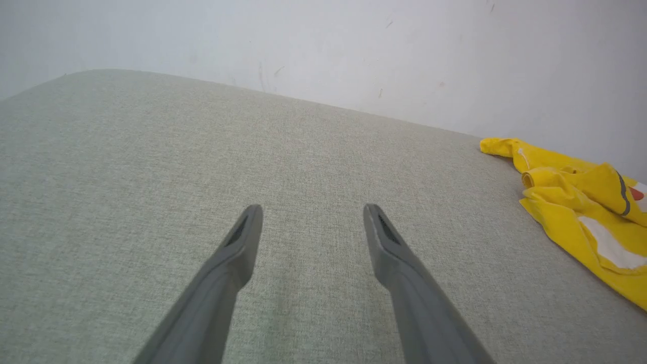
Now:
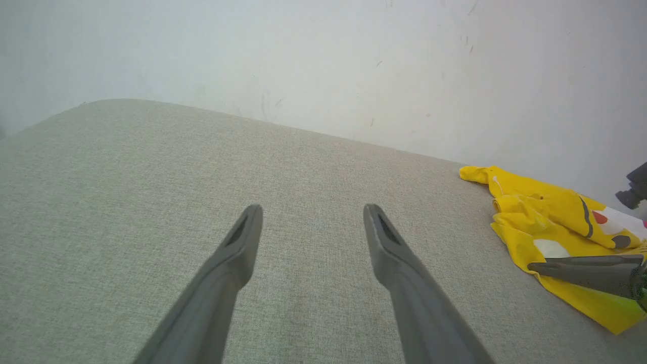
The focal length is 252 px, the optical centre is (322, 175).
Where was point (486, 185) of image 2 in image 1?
[510, 158]
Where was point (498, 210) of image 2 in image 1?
[530, 184]
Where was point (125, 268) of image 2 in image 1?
[94, 257]
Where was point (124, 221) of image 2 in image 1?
[96, 201]
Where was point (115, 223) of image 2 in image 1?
[85, 203]
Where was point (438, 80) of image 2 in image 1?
[454, 44]
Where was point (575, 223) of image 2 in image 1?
[611, 199]
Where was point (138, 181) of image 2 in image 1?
[115, 155]
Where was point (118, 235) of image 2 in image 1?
[87, 218]
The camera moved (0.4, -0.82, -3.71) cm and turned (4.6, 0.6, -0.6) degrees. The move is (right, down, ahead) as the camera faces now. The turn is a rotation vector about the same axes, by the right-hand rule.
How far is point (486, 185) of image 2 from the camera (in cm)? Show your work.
Same point in image 1: (510, 158)
Lens distortion: small
Corrected for the turn = (510, 158) rotated by (-4.6, -0.6, 0.6) degrees = (506, 180)
Parallax in x = 506 - 486 = 20 px
Pixels from centre = 506 - 322 = 184 px
Depth = (focal length * move right - pixels from centre * move ahead) / parallax = (252 * 0.4 - 184 * (-3.71)) / 20 = (100.8 - (-682.64)) / 20 = 783.44 / 20 = 39.2 cm
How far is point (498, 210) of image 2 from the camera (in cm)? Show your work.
Same point in image 1: (530, 184)
Lens distortion: small
Corrected for the turn = (530, 184) rotated by (-4.6, -0.6, 0.6) degrees = (527, 206)
Parallax in x = 527 - 498 = 29 px
Pixels from centre = 527 - 322 = 205 px
Depth = (focal length * move right - pixels from centre * move ahead) / parallax = (252 * 0.4 - 205 * (-3.71)) / 29 = (100.8 - (-760.55)) / 29 = 861.35 / 29 = 29.7 cm
